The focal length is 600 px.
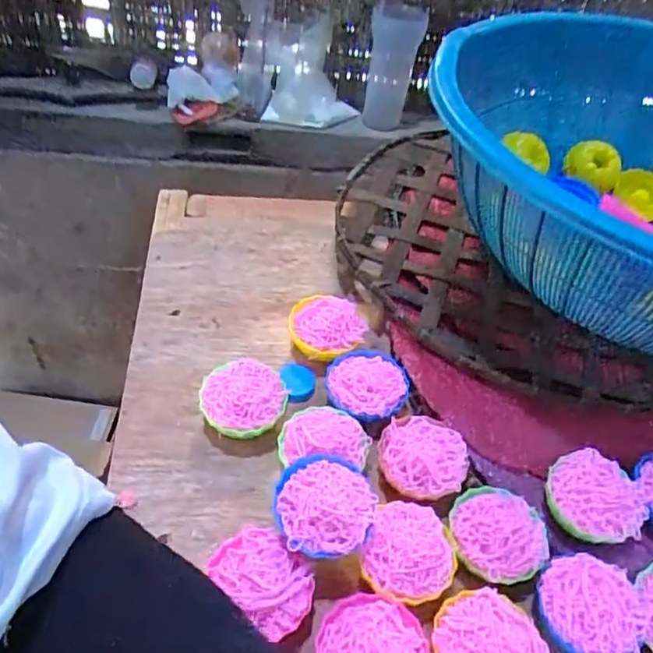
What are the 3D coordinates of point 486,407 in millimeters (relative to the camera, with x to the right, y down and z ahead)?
(120, 61, 446)

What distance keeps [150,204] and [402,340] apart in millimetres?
608

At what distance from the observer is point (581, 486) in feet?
1.272

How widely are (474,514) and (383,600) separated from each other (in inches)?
3.19

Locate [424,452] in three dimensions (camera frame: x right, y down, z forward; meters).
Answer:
(0.066, 0.085, 0.403)

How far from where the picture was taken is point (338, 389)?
436mm

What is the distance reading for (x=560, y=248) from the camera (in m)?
0.383

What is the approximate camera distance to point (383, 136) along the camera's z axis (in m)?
0.861

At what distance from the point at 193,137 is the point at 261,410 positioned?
0.570 m

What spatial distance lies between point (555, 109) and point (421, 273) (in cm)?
23.2

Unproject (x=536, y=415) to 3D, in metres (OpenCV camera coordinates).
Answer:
(0.158, 0.067, 0.448)

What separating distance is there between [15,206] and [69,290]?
0.567 ft

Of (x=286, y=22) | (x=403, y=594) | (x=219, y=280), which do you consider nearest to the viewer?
(x=403, y=594)

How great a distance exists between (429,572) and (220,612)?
132mm

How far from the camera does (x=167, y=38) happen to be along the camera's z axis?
2.763ft

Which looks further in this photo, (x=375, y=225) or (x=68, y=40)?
(x=68, y=40)

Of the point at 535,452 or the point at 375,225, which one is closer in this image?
the point at 535,452

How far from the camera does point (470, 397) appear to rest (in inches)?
17.85

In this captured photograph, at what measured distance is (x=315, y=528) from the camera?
1.114 feet

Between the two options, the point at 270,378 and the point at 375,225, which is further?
the point at 375,225

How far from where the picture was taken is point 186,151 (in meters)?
0.874

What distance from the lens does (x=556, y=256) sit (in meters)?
0.396

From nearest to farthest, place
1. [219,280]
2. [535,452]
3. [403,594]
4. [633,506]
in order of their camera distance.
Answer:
[403,594], [633,506], [535,452], [219,280]
